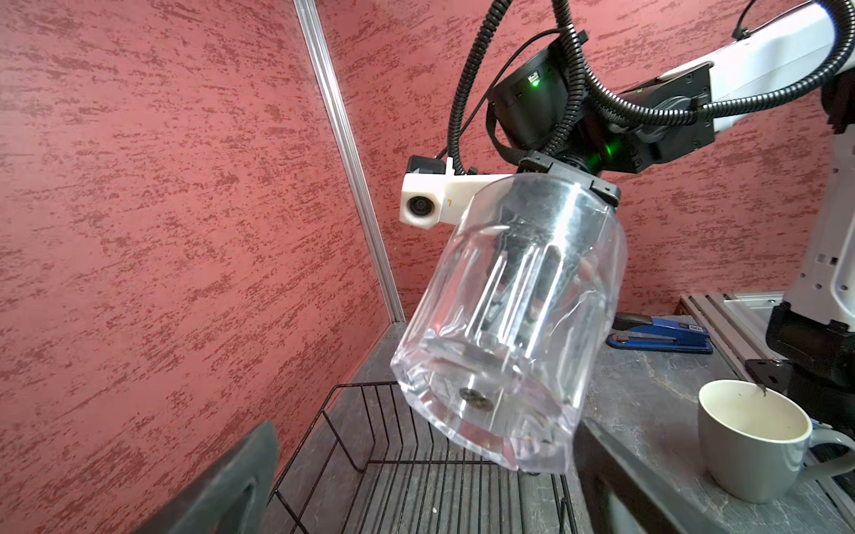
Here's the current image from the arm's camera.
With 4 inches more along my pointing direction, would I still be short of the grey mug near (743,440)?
yep

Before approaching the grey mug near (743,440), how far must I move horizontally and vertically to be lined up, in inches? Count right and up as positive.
13, -8

